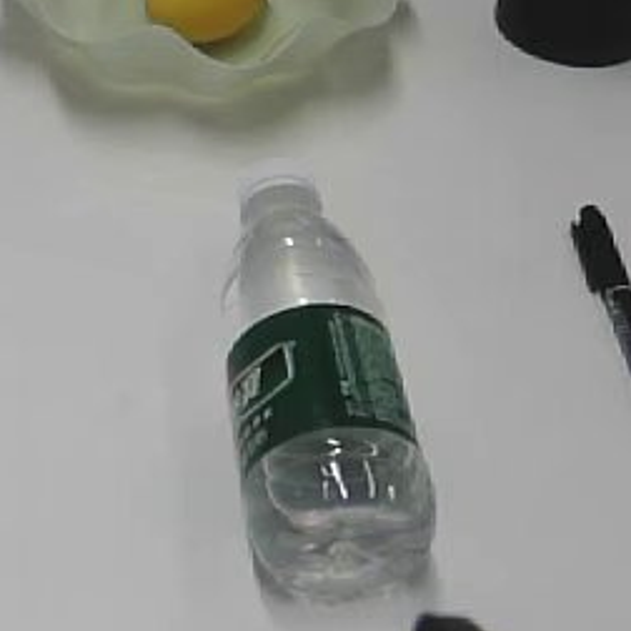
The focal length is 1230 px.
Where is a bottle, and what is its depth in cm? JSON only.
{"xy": [339, 494], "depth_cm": 37.5}
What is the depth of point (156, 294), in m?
0.50
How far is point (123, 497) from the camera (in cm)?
43.2
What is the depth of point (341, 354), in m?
0.40
